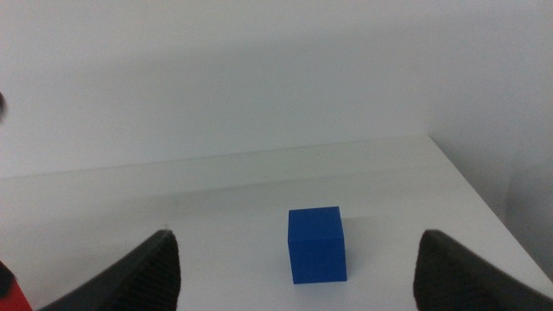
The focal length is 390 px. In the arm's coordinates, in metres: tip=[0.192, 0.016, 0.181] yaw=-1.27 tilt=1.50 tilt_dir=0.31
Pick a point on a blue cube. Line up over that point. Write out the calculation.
Blue cube: at (317, 245)
Going straight down, the gripper lands: below the picture
Offset right in the picture ≈ 0.016 m
Offset up in the picture ≈ 0.183 m
Picture right, in the arm's axes = (cos(yaw), sin(yaw)) = (cos(-1.27), sin(-1.27)) = (0.296, -0.955)
Picture up, in the arm's axes = (-sin(yaw), cos(yaw)) = (0.955, 0.296)
Move = offset right × picture right + offset up × picture up = 0.016 × (0.296, -0.955) + 0.183 × (0.955, 0.296) = (0.180, 0.039) m
New position = tip + move = (0.192, 0.016) + (0.180, 0.039) = (0.372, 0.055) m
Length of the move = √(0.180² + 0.039²) = 0.184 m
Lined up before moving (within 0.02 m)? 0.184 ≥ 0.02, so no
